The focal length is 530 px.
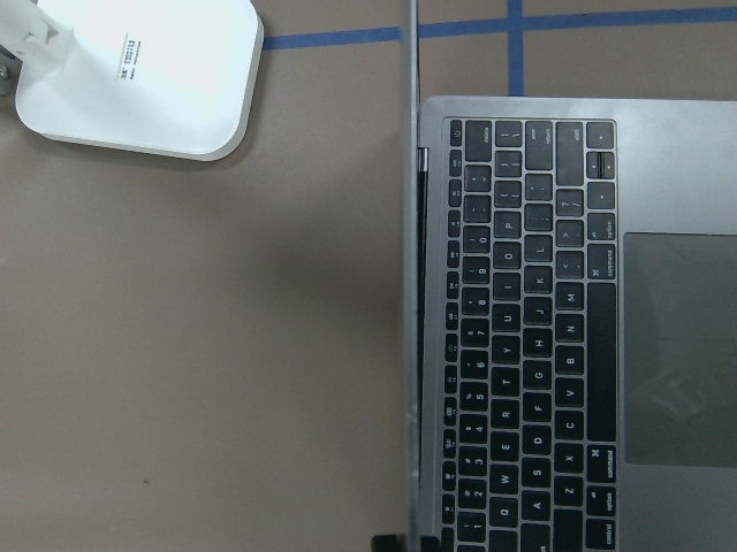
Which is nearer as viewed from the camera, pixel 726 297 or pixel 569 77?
pixel 726 297

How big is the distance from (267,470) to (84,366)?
15.0cm

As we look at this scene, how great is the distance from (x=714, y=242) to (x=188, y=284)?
1.115 ft

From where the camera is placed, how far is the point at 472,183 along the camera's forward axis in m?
0.345

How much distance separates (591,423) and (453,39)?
10.51 inches

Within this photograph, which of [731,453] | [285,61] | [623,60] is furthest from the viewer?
[285,61]

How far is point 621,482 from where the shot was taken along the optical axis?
12.44 inches

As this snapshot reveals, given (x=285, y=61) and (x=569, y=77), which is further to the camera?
(x=285, y=61)

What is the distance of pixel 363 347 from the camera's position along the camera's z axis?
35.3 centimetres

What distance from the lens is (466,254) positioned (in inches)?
13.44

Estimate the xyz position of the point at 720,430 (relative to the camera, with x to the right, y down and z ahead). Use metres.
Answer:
(0.207, 0.090, 0.313)

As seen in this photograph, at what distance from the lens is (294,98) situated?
1.237 ft

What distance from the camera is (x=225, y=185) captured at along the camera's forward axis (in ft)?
1.233

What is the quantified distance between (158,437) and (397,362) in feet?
0.561

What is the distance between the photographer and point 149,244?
14.89 inches

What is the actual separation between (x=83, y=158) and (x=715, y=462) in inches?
18.27

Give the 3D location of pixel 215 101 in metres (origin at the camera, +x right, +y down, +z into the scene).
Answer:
(-0.105, -0.122, 0.370)

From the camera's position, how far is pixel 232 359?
0.362m

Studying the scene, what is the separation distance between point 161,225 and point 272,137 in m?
0.100

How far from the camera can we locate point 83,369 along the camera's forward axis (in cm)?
37.5

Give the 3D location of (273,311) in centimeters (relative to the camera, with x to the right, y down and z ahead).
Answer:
(-6.4, 2.2, 36.2)

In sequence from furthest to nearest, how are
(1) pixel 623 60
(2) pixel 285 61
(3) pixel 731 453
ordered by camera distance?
(2) pixel 285 61
(1) pixel 623 60
(3) pixel 731 453

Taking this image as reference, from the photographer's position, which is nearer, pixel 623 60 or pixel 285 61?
pixel 623 60
